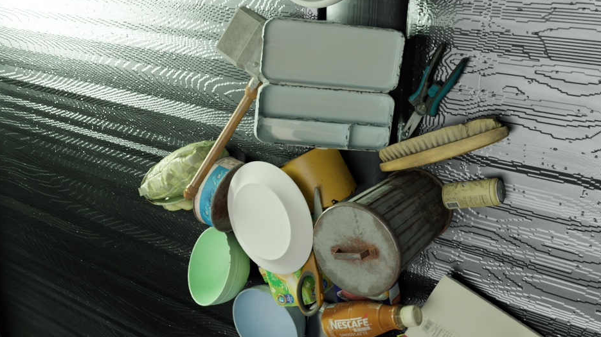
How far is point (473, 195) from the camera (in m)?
0.818
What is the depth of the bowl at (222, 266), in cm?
113.4
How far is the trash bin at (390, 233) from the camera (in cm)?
83.3
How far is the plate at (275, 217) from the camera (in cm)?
94.0
